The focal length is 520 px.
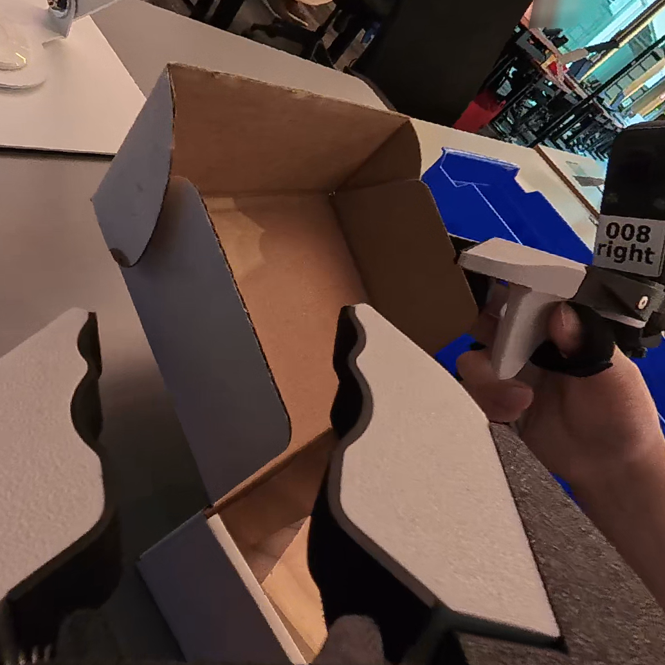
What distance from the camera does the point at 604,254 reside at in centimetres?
34.6

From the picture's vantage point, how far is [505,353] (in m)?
0.253

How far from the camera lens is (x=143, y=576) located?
17.4 centimetres

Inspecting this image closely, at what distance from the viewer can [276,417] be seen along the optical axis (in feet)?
0.427

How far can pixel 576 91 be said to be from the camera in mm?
5487

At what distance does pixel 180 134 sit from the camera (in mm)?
151

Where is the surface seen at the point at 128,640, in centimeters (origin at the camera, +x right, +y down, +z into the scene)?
(-7.0, 10.4, 16.1)

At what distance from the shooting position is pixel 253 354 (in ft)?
0.426

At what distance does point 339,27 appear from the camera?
301.4 cm

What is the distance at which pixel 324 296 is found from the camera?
0.795ft
